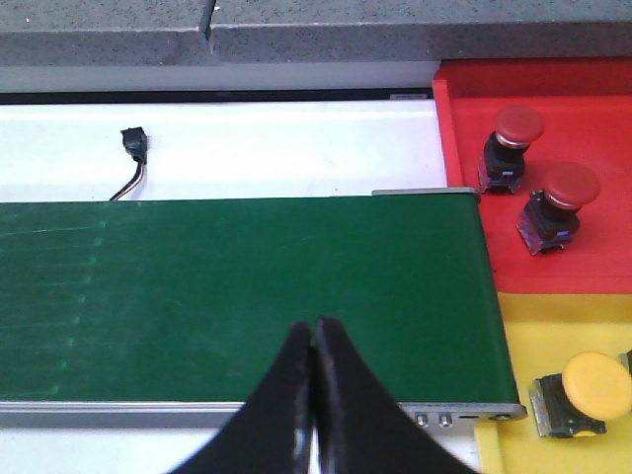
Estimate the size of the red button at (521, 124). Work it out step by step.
Real size: about 3.5 cm
Edges: (495, 124), (543, 124)
Size in the image = 543 - 495 = 48 px
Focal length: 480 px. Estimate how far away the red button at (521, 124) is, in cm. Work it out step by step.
Distance from the camera = focal length * real size / size in the image = 480 * 3.5 / 48 = 35.0 cm
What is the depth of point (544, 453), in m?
0.32
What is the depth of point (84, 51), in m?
0.46
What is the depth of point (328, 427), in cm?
7.9
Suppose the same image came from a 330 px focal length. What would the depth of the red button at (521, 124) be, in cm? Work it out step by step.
Distance from the camera = focal length * real size / size in the image = 330 * 3.5 / 48 = 24.1 cm
